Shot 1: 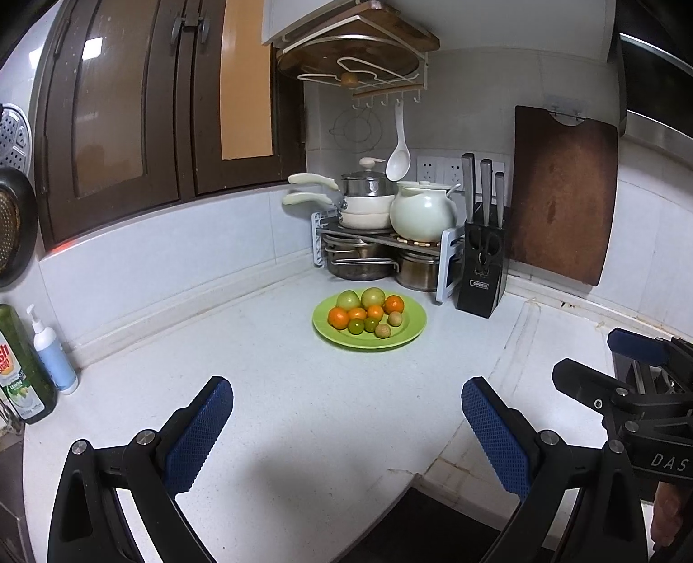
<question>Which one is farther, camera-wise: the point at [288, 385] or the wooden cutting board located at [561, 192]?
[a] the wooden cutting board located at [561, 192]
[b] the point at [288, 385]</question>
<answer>a</answer>
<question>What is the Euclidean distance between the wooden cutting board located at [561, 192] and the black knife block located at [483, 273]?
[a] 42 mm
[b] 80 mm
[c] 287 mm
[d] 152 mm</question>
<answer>c</answer>
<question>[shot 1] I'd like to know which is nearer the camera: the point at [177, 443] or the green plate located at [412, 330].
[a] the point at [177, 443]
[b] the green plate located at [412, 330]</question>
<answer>a</answer>
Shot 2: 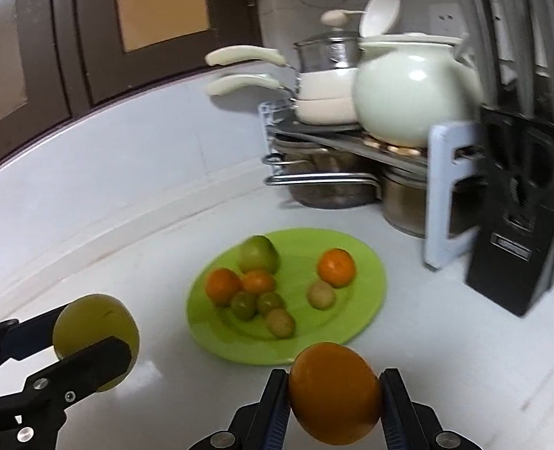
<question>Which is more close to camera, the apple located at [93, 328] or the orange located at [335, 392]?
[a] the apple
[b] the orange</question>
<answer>b</answer>
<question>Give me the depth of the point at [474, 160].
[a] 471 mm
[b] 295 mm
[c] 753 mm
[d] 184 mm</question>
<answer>b</answer>
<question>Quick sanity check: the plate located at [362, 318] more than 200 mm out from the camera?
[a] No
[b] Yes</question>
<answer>b</answer>
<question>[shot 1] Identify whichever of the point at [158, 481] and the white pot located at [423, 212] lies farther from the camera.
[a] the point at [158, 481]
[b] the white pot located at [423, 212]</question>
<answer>b</answer>
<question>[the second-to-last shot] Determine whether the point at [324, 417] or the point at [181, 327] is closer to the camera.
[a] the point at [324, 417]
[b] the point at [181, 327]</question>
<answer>a</answer>
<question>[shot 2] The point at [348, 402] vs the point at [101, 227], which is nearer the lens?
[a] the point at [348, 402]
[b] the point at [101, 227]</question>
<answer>a</answer>
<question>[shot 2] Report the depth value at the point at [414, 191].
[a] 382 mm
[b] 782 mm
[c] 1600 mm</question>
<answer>a</answer>
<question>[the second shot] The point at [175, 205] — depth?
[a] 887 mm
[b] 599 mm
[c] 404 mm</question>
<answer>b</answer>
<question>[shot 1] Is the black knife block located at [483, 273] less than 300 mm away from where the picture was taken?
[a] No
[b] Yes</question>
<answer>a</answer>
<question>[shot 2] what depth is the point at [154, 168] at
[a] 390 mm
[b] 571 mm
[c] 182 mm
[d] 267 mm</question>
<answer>b</answer>
